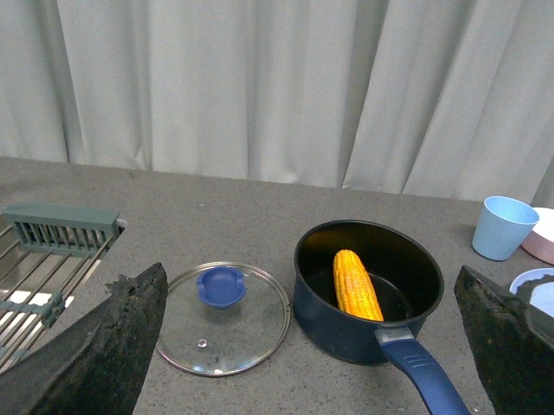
Along whichever side is longest, how long is the cup? Measure in meters. -> roughly 0.106 m
depth of the grey dish rack
Measure in meters. -> roughly 0.624 m
